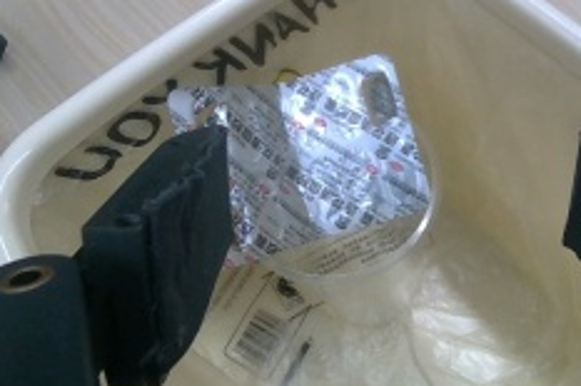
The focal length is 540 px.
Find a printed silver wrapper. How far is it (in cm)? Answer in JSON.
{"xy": [327, 168], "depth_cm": 18.9}
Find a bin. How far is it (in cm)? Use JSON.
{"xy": [504, 342], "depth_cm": 24.8}
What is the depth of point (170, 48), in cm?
15.9
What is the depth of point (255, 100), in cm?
18.6
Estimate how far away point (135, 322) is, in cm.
6.7
